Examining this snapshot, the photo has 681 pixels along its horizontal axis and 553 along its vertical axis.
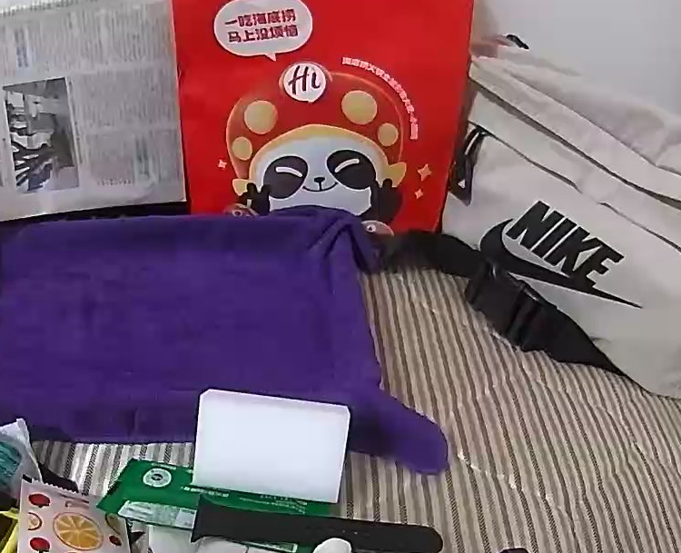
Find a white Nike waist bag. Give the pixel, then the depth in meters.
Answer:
[635, 226], 0.383 meters

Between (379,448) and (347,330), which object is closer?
(379,448)

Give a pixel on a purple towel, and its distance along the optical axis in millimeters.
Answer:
(144, 326), 404 millimeters

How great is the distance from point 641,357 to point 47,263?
20.01 inches

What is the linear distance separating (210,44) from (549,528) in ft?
1.370

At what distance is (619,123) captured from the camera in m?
0.394

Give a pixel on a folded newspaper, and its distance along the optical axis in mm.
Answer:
[35,108], 416 mm

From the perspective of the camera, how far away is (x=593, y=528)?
30.4 centimetres

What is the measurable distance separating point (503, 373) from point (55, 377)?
0.330 metres

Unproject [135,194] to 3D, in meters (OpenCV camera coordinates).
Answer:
(-0.178, -0.078, 0.472)

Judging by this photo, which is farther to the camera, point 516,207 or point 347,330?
point 516,207

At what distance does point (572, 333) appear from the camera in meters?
0.423

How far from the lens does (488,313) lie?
1.481ft

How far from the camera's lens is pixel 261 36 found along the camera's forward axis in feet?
1.343

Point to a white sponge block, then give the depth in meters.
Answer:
[271,444], 0.283 meters

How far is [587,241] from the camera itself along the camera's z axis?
0.401 metres

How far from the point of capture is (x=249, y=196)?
48.1 cm

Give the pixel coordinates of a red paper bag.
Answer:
[317,81]

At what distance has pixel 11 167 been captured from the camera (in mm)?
434

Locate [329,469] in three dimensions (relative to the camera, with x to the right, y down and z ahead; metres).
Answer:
(-0.005, 0.102, 0.284)

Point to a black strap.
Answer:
(317, 535)

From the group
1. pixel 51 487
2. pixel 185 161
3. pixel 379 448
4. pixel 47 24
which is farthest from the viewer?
pixel 185 161

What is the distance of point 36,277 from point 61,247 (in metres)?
0.035
